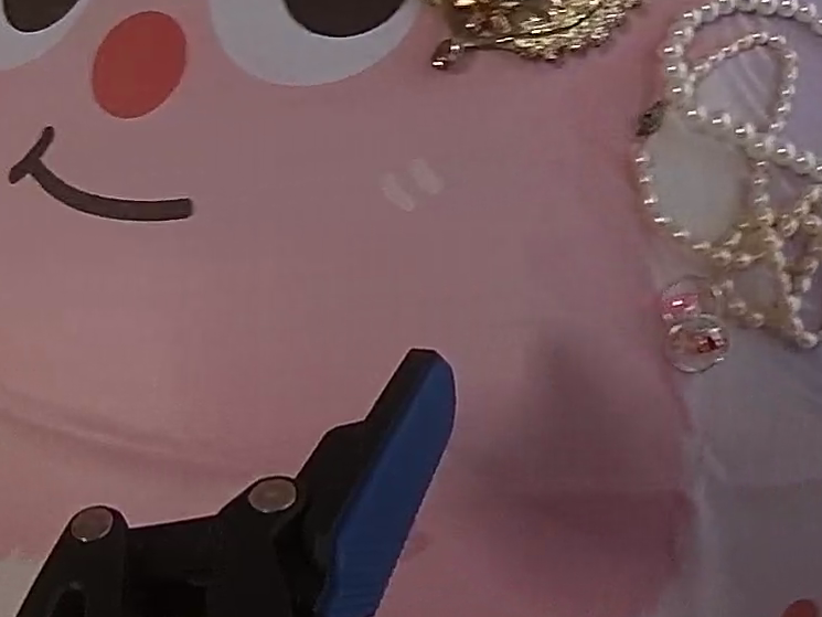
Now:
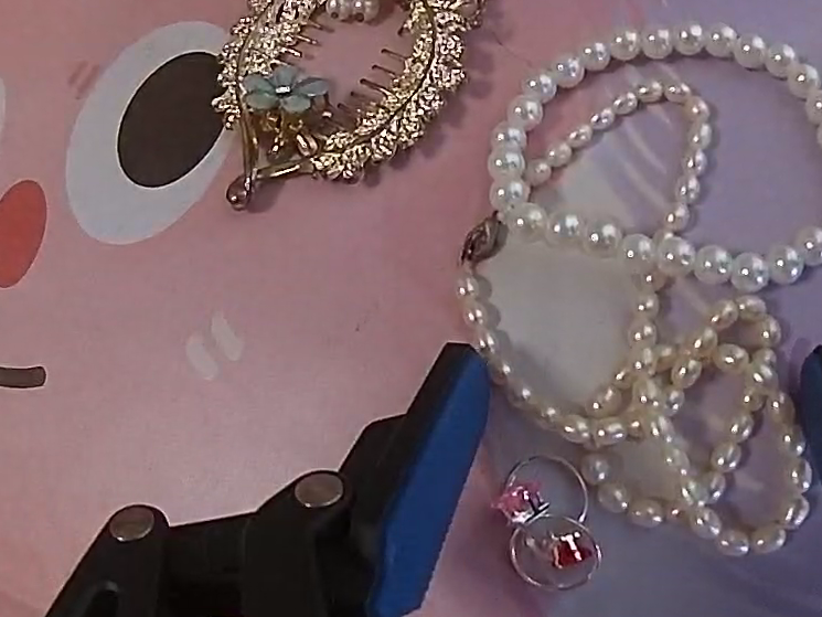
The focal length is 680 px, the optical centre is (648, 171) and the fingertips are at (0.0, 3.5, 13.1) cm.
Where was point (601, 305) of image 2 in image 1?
[730, 177]
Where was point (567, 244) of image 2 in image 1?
[712, 132]
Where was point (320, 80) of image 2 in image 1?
out of view
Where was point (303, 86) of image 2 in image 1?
out of view
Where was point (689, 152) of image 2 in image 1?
[784, 84]
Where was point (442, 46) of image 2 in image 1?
out of view
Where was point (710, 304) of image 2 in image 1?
[793, 185]
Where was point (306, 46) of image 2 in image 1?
out of view
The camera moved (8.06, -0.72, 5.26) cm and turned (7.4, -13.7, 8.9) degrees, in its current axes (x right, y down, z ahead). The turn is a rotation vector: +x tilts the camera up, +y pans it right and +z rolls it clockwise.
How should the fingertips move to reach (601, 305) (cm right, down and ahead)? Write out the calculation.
Same point in image 1: (730, 177)
Lens distortion: small
Corrected for the turn = (730, 177) rotated by (-7.4, 13.7, -8.9) degrees = (911, 242)
Parallax in x = 911 - 601 = 310 px
Pixels from centre = 911 - 648 = 263 px
Depth = (focal length · move right - pixels from centre · move ahead) / parallax = (680 · 8.06 - 263 · 5.26) / 310 = (5480.8 - 1383.38) / 310 = 4097.42 / 310 = 13.2 cm
Right of the camera = (x - centre x) · depth / focal length = (601 - 648) · 13.2 / 680 = -0.9 cm
Down from the camera = (y - centre y) · depth / focal length = (305 - 171) · 13.2 / 680 = 2.6 cm
Offset = (right, down, depth) - fingertips = (-0.9, 2.6, 13.2) - (0.0, 3.5, 13.1) = (-0.9, -0.9, 0.1) cm
Between the fingers? yes
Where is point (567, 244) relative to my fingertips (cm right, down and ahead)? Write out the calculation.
Same point in image 1: (712, 132)
Lens distortion: small
Corrected for the turn = (712, 132) rotated by (-7.4, 13.7, -8.9) degrees = (882, 197)
Parallax in x = 882 - 567 = 315 px
Pixels from centre = 882 - 648 = 234 px
Depth = (focal length · move right - pixels from centre · move ahead) / parallax = (680 · 8.06 - 234 · 5.26) / 315 = (5480.8 - 1230.84) / 315 = 4249.96 / 315 = 13.5 cm
Right of the camera = (x - centre x) · depth / focal length = (567 - 648) · 13.5 / 680 = -1.6 cm
Down from the camera = (y - centre y) · depth / focal length = (244 - 171) · 13.5 / 680 = 1.4 cm
Offset = (right, down, depth) - fingertips = (-1.6, 1.4, 13.5) - (0.0, 3.5, 13.1) = (-1.6, -2.1, 0.4) cm
Between the fingers? maybe
